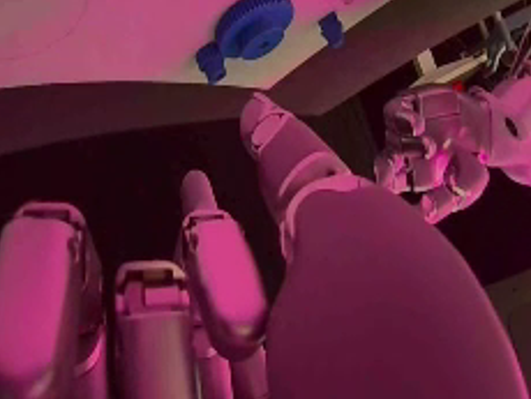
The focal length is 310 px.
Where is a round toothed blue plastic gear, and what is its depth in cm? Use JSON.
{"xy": [255, 24], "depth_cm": 20.2}
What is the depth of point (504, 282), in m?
2.441
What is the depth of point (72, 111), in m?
0.204
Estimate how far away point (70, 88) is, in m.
0.179
